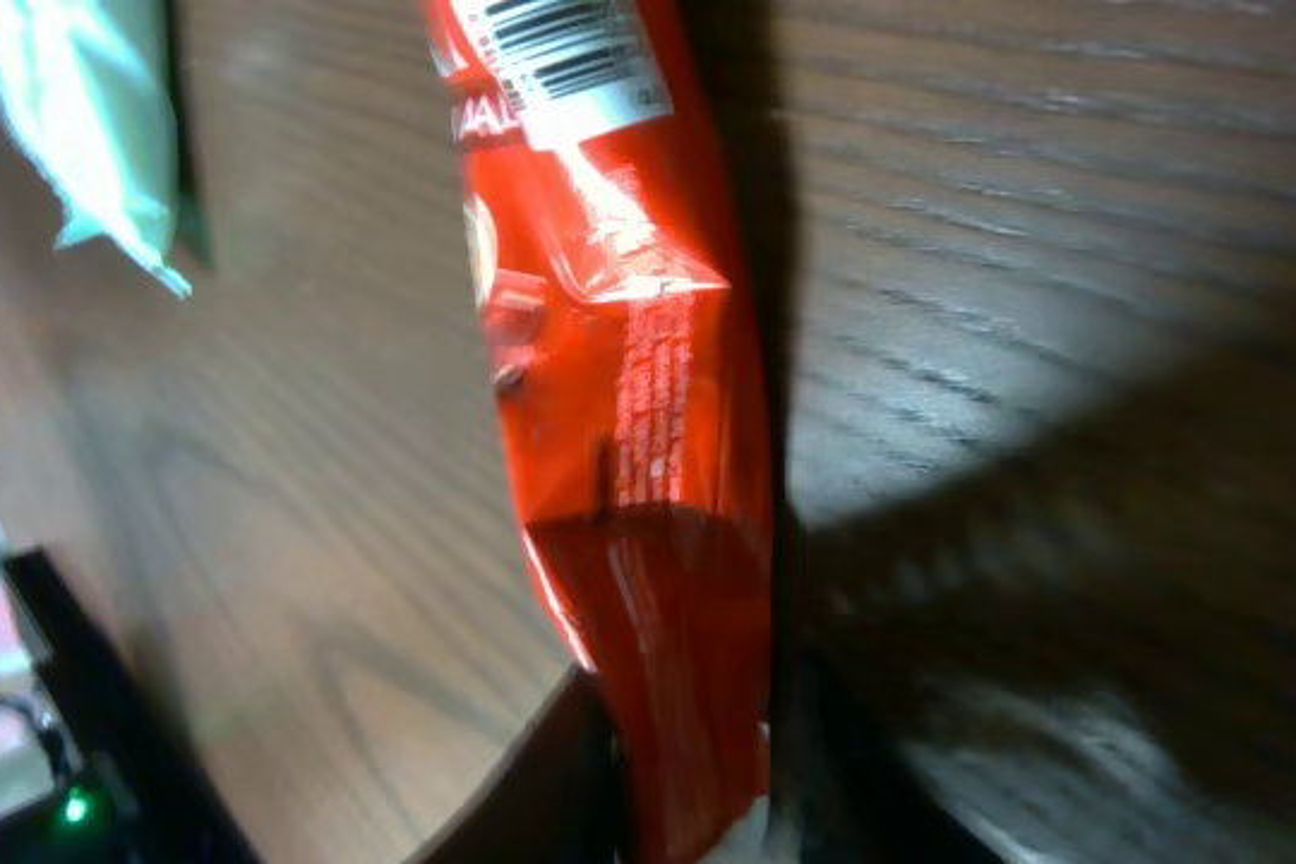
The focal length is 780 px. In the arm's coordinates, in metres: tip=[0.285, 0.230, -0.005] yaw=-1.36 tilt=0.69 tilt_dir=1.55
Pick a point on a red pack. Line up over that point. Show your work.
Red pack: pixel (606, 250)
Going straight down, the gripper lands at: (740, 672)
Offset right in the image ≈ -0.009 m
Offset up in the image ≈ 0.055 m
Image right, in the arm's axes = (cos(yaw), sin(yaw)) = (cos(-1.36), sin(-1.36)) = (0.209, -0.978)
Image up, in the arm's axes = (-sin(yaw), cos(yaw)) = (0.978, 0.209)
Move = offset right * image right + offset up * image up = -0.009 * (0.209, -0.978) + 0.055 * (0.978, 0.209) = (0.052, 0.020) m
New position = tip + move = (0.285, 0.230) + (0.052, 0.020) = (0.337, 0.250) m
Distance to move = sqrt(0.052^2 + 0.020^2) = 0.056 m
Lined up before moving (within 0.02 m)? 0.056 >= 0.02, so no
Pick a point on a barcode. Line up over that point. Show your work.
Barcode: pixel (562, 49)
Going straight down, the gripper lands at: (740, 672)
Offset right in the image ≈ -0.013 m
Offset up in the image ≈ 0.075 m
Image right, in the arm's axes = (cos(yaw), sin(yaw)) = (cos(-1.36), sin(-1.36)) = (0.209, -0.978)
Image up, in the arm's axes = (-sin(yaw), cos(yaw)) = (0.978, 0.209)
Move = offset right * image right + offset up * image up = -0.013 * (0.209, -0.978) + 0.075 * (0.978, 0.209) = (0.071, 0.028) m
New position = tip + move = (0.285, 0.230) + (0.071, 0.028) = (0.356, 0.258) m
Distance to move = sqrt(0.071^2 + 0.028^2) = 0.076 m
Lined up before moving (within 0.02 m)? 0.076 >= 0.02, so no
